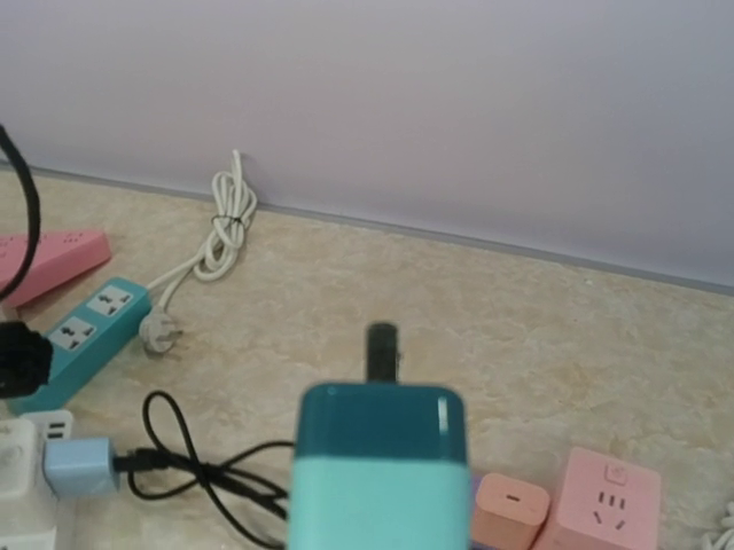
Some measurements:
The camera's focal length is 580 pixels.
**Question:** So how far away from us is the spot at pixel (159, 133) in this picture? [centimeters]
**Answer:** 70.5 cm.

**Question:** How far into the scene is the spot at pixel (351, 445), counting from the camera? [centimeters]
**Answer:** 8.3 cm.

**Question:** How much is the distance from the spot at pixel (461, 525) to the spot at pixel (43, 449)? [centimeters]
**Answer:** 35.1 cm.

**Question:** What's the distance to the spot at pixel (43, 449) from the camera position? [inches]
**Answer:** 13.5 in.

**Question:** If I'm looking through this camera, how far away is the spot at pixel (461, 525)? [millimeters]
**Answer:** 80 mm.

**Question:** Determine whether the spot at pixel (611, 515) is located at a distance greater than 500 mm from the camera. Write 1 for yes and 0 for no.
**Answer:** 0

